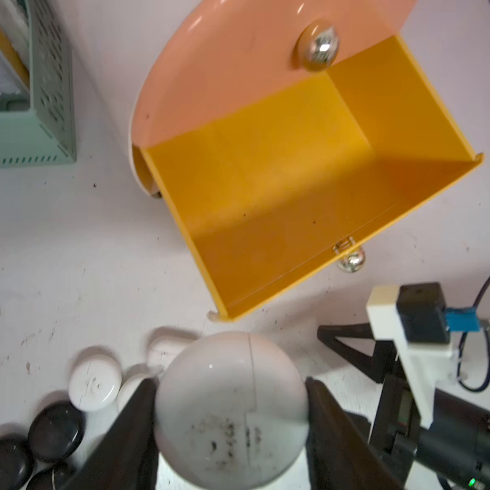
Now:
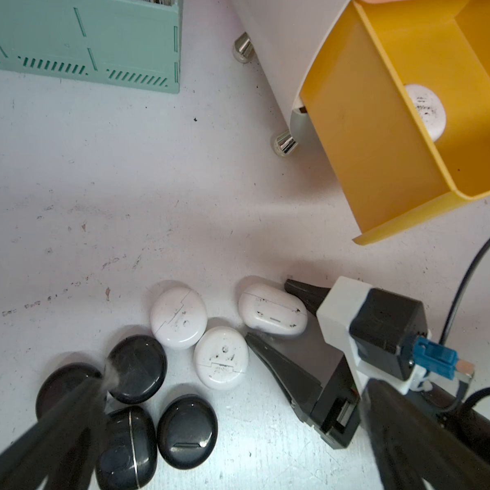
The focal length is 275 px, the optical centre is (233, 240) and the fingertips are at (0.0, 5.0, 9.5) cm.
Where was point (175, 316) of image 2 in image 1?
[88, 381]
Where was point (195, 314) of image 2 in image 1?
[106, 376]
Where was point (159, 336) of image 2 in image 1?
[75, 401]
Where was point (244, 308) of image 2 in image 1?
[149, 362]
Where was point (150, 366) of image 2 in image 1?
[67, 429]
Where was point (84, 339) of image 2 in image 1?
[12, 411]
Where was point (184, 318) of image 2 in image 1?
[97, 382]
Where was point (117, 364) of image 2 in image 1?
[37, 432]
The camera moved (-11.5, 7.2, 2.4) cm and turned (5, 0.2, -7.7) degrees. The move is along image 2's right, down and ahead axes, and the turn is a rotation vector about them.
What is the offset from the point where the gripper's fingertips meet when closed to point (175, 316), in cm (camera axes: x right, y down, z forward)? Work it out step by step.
In image 1: (88, 381)
Lens distortion: small
Without the rotation = (88, 381) rotated by (-5, -0.2, 7.7) degrees = (60, 391)
Parallax in x = 60 - 175 = -115 px
Pixels from centre = 60 - 233 = -173 px
Depth = (focal length · move right - pixels from centre · move ahead) / parallax = (275 · (-11.5) - (-173) · 2.4) / (-115) = (-3162.5 - (-415.2)) / (-115) = -2747.3 / (-115) = 23.9 cm
Right of the camera ≈ -5.1 cm
Down from the camera ≈ 6.1 cm
Offset = (right, down, depth) - fingertips = (-5.1, 6.1, 23.9) - (0.0, 5.0, 9.5) = (-5.1, 1.1, 14.4) cm
Between the fingers? no
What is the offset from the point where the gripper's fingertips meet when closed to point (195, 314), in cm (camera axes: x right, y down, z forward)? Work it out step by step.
In image 1: (106, 376)
Lens distortion: small
Without the rotation = (106, 376) rotated by (-5, -0.2, 7.7) degrees = (79, 388)
Parallax in x = 79 - 195 = -116 px
Pixels from centre = 79 - 233 = -154 px
Depth = (focal length · move right - pixels from centre · move ahead) / parallax = (275 · (-11.5) - (-154) · 2.4) / (-116) = (-3162.5 - (-369.6)) / (-116) = -2792.9 / (-116) = 24.1 cm
Right of the camera ≈ -3.3 cm
Down from the camera ≈ 6.1 cm
Offset = (right, down, depth) - fingertips = (-3.3, 6.1, 24.1) - (0.0, 5.0, 9.5) = (-3.3, 1.1, 14.6) cm
Between the fingers? no
